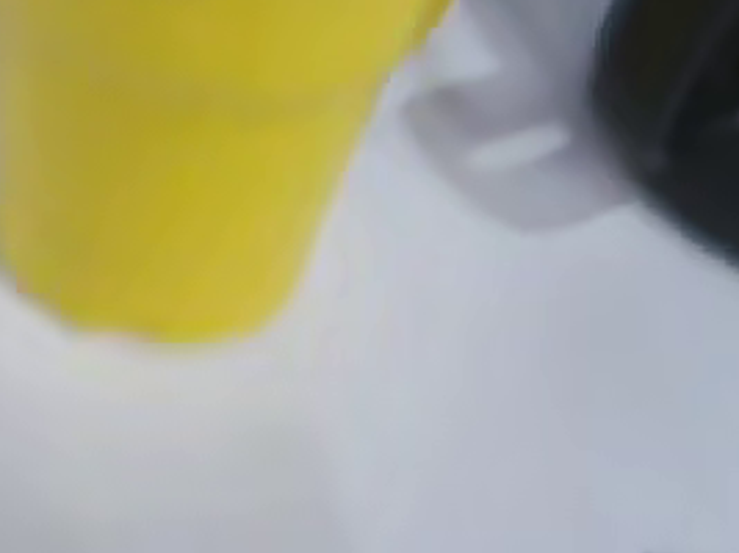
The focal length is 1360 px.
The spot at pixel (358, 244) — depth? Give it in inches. 8.4 in
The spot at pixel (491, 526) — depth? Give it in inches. 7.2 in
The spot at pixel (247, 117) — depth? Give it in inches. 5.9 in
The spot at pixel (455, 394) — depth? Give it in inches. 7.8 in
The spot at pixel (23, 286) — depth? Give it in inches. 7.4 in
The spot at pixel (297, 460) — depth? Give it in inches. 7.1 in
